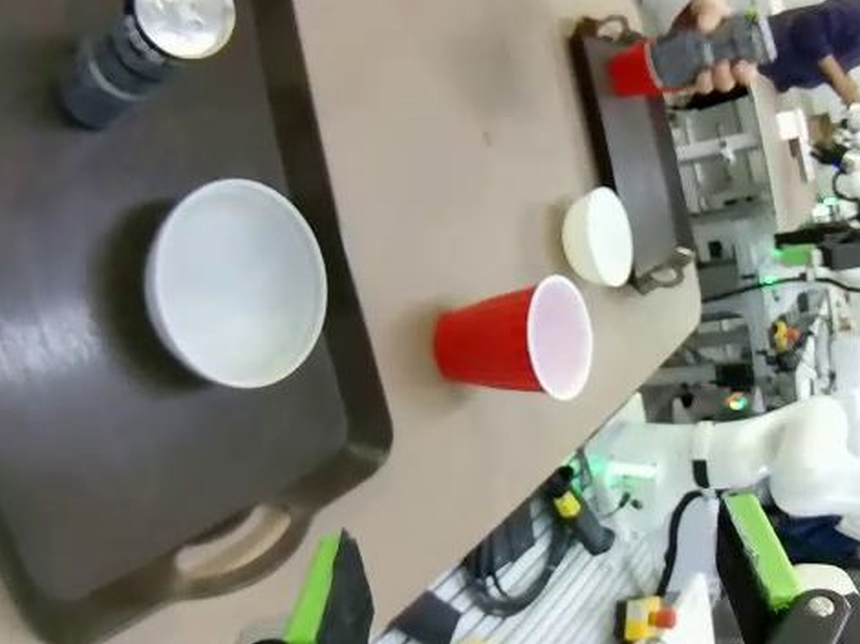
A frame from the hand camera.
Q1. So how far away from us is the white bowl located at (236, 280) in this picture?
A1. Roughly 0.368 m.

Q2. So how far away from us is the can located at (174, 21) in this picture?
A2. Roughly 0.244 m.

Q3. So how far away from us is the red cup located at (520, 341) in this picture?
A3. Roughly 0.487 m.

